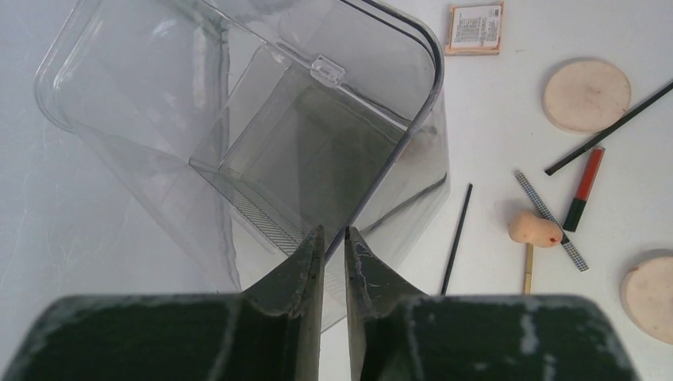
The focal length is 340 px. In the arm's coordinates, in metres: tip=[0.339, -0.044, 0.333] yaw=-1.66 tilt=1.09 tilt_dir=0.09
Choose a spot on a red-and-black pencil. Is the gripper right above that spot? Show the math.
Red-and-black pencil: at (578, 204)
Spot straight below the gripper: (414, 246)
Error right in the image ~ 0.191 m
Error up in the image ~ 0.046 m
Image right, in the arm's axes = (cos(yaw), sin(yaw)) = (cos(-1.66), sin(-1.66)) = (-0.089, -0.996)
Image up, in the arm's axes = (-sin(yaw), cos(yaw)) = (0.996, -0.089)
Move = error right * image right + error up * image up = 0.191 * (-0.089, -0.996) + 0.046 * (0.996, -0.089) = (0.029, -0.194) m
Target = tip + move = (0.339, -0.044) + (0.029, -0.194) = (0.368, -0.238) m
Distance to move = sqrt(0.029**2 + (-0.194)**2) = 0.196 m
Lined up (within 0.02 m)? 0.196 >= 0.02, so no
